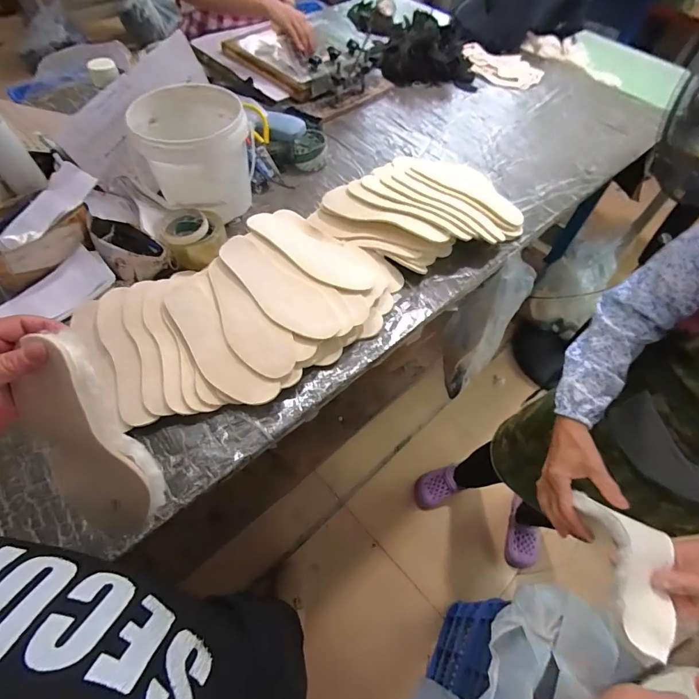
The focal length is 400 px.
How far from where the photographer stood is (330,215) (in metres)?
0.83

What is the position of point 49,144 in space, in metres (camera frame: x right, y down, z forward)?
(-0.569, -0.389, 0.756)

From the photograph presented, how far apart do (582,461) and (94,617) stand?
1.775ft

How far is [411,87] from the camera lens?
1208 millimetres

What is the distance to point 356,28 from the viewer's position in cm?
141.2

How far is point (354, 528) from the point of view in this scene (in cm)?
128.1

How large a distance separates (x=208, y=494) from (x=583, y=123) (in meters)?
1.48

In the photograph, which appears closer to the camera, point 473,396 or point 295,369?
point 295,369

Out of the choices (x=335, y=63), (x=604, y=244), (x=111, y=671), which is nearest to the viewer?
(x=111, y=671)

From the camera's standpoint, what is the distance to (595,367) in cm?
55.8

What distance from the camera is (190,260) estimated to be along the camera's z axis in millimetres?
773

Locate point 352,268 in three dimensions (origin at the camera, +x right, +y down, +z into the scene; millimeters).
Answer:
(6, -151, 742)

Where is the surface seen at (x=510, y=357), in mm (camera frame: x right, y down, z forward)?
(682, 35, 1691)

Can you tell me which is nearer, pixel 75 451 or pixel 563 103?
pixel 75 451

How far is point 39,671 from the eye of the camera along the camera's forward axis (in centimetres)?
20.9

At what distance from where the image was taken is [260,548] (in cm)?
123.9

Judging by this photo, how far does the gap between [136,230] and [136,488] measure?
0.52 m

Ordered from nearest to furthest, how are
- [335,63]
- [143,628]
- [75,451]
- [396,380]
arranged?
1. [143,628]
2. [75,451]
3. [335,63]
4. [396,380]

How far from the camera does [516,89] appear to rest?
3.987 ft

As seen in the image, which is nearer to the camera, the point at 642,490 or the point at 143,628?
the point at 143,628

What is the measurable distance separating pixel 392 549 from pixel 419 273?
2.997 feet

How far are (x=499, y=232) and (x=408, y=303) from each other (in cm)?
25.9

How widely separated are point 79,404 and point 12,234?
2.031 ft
